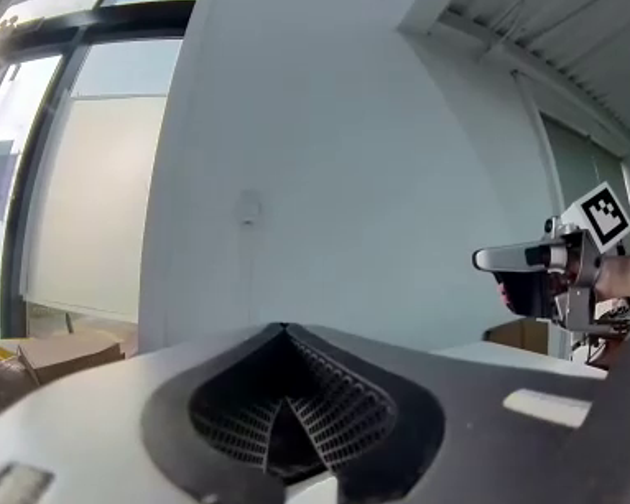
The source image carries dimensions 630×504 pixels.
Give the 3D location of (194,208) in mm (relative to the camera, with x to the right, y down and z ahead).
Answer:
(-432, -148, 818)

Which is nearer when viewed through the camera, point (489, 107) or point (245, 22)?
point (245, 22)

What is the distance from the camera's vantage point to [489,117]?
1230mm

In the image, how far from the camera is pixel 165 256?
77.9cm

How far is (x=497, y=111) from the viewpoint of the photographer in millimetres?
1259

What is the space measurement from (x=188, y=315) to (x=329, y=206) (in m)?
0.653

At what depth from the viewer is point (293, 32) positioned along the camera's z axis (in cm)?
94.2

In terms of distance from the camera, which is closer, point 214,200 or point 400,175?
point 214,200

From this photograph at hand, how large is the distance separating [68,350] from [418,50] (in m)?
2.073

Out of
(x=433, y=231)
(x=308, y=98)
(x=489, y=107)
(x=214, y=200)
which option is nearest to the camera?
(x=214, y=200)

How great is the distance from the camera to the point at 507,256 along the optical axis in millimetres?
255

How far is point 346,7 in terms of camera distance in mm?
1030

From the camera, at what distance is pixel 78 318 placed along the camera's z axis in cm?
98.0

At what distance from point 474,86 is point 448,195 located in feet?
2.803

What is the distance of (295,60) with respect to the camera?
3.073 feet

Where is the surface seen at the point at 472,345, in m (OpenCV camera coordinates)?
(0.575, 0.354, 0.850)

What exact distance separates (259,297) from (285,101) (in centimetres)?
80.4

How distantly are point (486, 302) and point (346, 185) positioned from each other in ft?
2.908

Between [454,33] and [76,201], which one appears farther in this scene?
[454,33]

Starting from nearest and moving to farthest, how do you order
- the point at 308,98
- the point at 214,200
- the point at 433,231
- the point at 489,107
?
the point at 214,200
the point at 308,98
the point at 433,231
the point at 489,107

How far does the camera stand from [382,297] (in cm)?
97.9

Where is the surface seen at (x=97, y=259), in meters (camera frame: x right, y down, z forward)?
(-1.110, 0.089, 1.017)

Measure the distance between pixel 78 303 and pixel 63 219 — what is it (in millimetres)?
480
